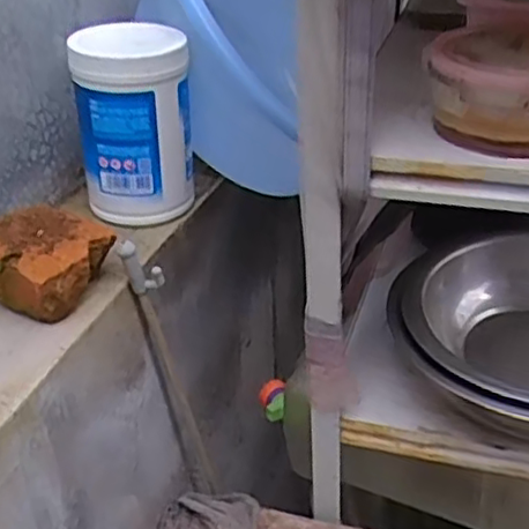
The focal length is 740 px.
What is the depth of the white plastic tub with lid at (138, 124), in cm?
67.6
